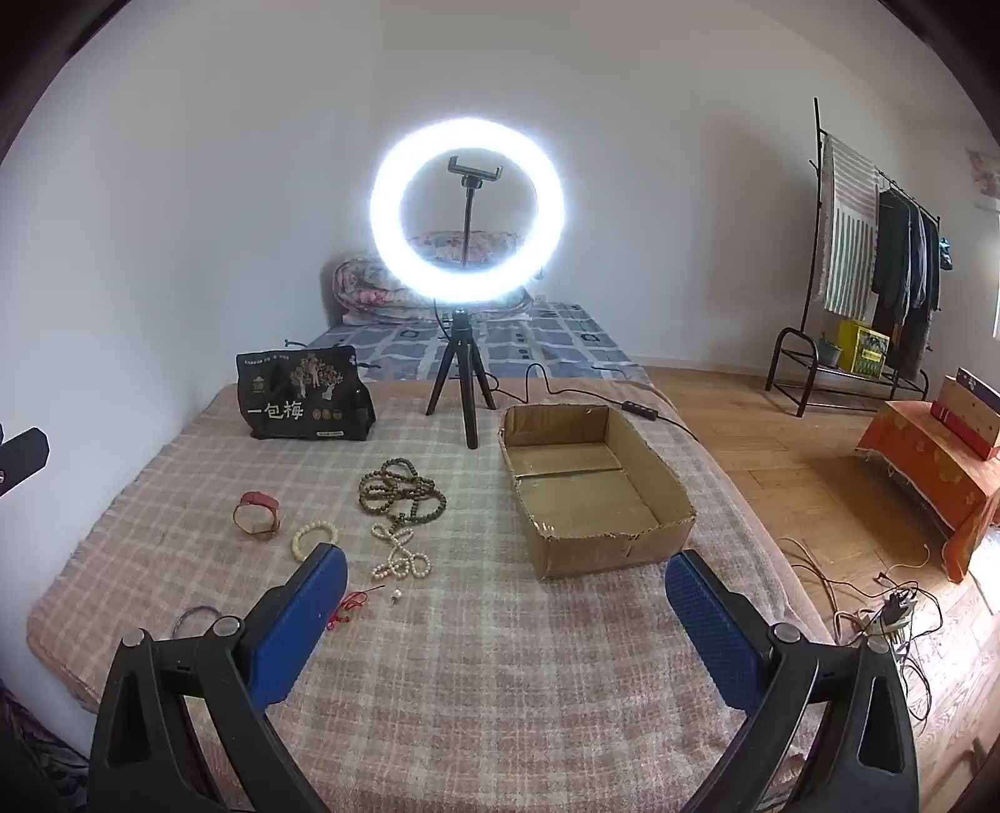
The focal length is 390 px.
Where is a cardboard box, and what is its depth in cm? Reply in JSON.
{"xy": [599, 498], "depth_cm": 45.8}
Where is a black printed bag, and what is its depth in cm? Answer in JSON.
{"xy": [293, 393], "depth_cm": 55.2}
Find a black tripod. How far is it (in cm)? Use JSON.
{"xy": [460, 339], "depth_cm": 56.4}
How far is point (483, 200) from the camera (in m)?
1.511
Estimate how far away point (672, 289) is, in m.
1.727
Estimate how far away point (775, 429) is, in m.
1.352
